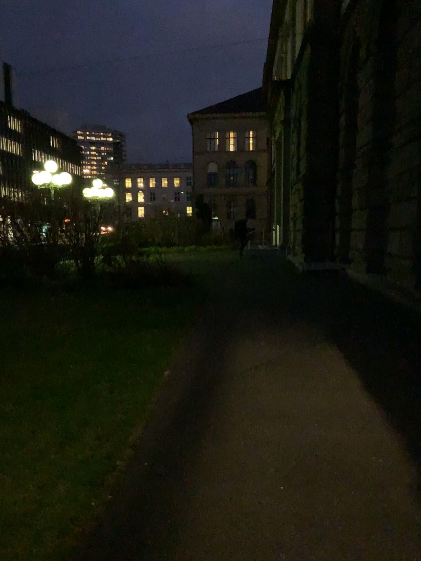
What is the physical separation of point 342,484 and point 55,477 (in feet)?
5.39

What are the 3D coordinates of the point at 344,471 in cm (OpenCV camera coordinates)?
(79, 116, 273)

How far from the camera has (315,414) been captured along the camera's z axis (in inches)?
139

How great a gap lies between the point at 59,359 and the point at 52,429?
1.64m

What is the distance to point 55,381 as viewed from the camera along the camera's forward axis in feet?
14.0

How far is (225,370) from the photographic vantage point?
462 centimetres

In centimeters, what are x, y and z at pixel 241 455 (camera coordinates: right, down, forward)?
(20, 115, 295)

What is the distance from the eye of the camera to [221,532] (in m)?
2.26

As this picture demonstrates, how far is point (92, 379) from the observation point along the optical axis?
4359 millimetres

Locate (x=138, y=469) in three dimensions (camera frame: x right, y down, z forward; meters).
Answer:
(-0.43, 1.18, 2.82)

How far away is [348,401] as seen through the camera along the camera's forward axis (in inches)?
148

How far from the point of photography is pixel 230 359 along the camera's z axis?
4.95m

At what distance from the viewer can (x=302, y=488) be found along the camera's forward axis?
257cm

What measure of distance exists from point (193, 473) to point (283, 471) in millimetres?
533

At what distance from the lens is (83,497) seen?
2.52 m

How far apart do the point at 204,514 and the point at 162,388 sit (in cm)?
186
